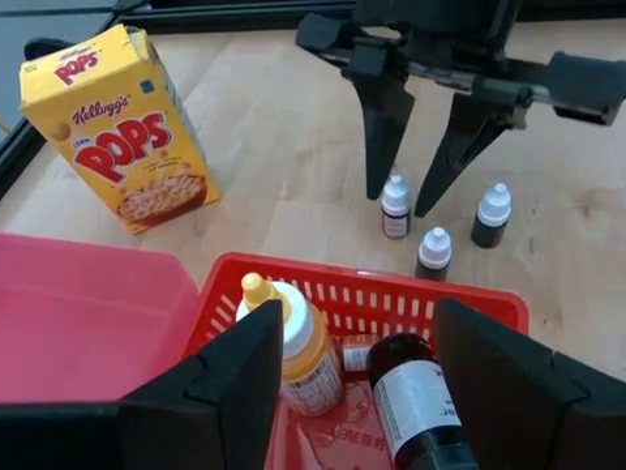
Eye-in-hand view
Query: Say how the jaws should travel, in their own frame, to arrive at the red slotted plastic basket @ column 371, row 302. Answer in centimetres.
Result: 1.6cm to the right, 4.8cm down, 9.5cm forward
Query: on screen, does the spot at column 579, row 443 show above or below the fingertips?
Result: below
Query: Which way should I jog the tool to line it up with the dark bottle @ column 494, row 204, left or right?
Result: right
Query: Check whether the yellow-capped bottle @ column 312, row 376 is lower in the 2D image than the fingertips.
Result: yes
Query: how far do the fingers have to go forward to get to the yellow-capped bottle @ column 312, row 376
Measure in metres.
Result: about 0.047m
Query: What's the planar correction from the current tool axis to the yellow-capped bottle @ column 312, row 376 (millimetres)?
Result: 13mm to the left, 57mm down
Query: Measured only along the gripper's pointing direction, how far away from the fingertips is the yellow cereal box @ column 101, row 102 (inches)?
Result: about 5.8in
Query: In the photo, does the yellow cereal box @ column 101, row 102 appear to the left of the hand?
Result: yes
